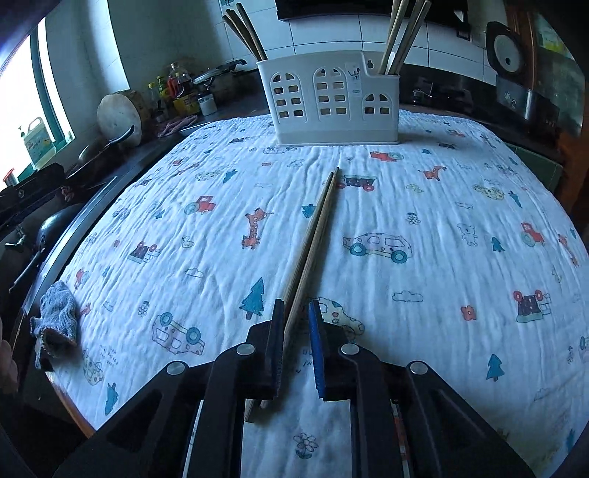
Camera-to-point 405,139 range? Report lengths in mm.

About 292 millimeters from the camera.

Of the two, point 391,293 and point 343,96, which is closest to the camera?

Point 391,293 is in front.

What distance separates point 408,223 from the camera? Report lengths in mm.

It's roughly 176 millimeters from the lens.

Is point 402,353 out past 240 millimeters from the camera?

No

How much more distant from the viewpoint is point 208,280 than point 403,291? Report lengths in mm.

It's 36 millimeters deeper.

